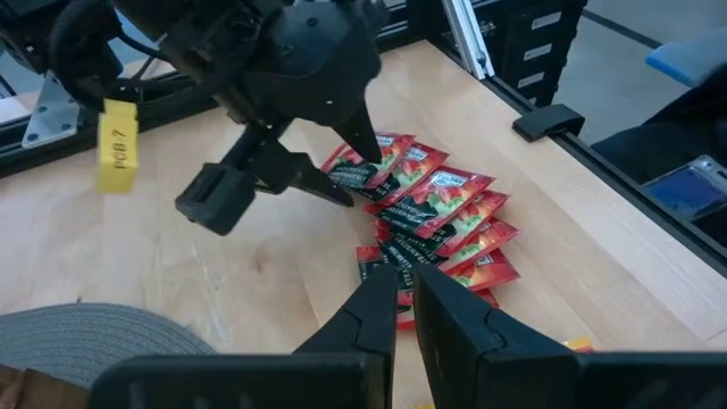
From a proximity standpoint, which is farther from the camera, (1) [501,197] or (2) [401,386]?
(1) [501,197]

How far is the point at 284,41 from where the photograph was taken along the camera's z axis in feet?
0.564

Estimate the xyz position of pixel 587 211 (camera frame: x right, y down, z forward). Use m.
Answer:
(0.158, 0.003, 0.260)

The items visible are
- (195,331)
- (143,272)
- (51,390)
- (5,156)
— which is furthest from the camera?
(5,156)

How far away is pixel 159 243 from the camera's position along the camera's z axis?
286 mm

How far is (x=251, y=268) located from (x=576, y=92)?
1.715 meters

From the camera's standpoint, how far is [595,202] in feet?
0.868

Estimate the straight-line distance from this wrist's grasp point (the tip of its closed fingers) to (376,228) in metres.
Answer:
0.155

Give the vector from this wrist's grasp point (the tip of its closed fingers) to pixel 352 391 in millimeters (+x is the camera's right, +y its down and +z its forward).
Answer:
(-11, -1, -73)

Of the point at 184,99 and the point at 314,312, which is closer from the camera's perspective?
the point at 314,312

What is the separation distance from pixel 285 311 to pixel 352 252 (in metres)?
0.060

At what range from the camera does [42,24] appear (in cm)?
28.5

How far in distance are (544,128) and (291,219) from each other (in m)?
0.224

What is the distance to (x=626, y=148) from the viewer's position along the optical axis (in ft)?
1.944

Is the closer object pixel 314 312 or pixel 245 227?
pixel 314 312

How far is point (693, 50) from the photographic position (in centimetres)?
61.8

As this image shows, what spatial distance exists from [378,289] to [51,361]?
264mm

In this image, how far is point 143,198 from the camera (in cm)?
32.3

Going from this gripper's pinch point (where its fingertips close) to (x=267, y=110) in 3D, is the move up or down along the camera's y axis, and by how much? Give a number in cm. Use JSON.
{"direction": "up", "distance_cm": 7.3}

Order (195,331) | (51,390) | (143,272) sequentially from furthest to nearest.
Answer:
(143,272), (195,331), (51,390)

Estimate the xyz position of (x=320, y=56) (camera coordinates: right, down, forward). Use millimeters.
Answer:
(-20, -67, 162)

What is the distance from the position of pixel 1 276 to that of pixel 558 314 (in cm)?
40.2

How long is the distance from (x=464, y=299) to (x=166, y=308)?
23.6 cm

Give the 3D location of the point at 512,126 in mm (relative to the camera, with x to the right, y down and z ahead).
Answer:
(129, -72, 324)

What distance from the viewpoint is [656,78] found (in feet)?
5.120

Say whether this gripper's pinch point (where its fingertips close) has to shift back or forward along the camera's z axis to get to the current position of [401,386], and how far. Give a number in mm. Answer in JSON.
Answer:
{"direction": "forward", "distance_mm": 91}

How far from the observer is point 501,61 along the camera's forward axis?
503 mm
